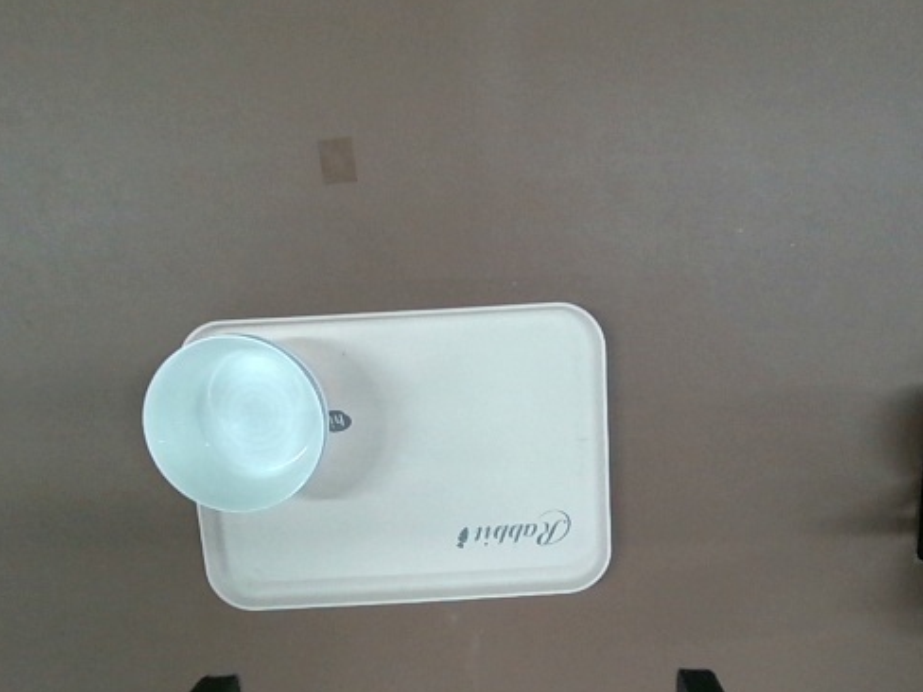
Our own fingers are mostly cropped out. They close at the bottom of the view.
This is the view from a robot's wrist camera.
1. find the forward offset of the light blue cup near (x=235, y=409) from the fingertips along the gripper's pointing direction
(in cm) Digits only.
35.7
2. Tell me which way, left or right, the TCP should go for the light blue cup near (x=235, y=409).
left
